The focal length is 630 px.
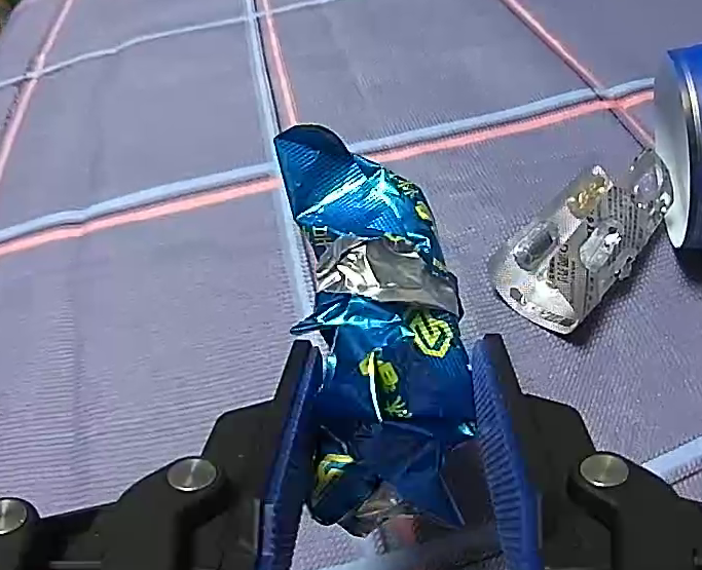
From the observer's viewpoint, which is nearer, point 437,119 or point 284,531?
point 284,531

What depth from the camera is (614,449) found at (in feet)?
0.54

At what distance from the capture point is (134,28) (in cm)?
38.2

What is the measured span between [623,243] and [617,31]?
18.8 centimetres

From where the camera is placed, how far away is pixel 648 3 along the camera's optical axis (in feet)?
1.09

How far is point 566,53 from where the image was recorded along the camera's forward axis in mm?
302

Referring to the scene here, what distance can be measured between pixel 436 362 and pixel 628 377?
9.6 centimetres

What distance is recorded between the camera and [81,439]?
0.19 m

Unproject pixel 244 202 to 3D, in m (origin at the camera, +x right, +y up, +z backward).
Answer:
(-0.044, 0.033, -0.253)

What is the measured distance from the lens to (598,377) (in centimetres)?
18.1

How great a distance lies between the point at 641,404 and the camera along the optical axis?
0.567ft

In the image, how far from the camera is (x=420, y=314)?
0.12m

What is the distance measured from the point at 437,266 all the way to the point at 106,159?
21.5cm

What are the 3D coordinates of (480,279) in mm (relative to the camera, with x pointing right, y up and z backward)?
(44, 1, -212)

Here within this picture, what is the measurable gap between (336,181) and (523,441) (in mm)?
75

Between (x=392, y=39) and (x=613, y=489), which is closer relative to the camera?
(x=613, y=489)

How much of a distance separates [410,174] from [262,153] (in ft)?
0.22

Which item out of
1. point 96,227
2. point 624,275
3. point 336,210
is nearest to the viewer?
point 336,210

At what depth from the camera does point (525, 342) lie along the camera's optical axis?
0.19 meters

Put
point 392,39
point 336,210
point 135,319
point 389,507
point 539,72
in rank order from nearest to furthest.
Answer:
point 389,507, point 336,210, point 135,319, point 539,72, point 392,39

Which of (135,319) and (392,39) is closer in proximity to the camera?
(135,319)

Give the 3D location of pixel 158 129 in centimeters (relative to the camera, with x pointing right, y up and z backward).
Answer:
(-9.6, 7.4, -29.7)
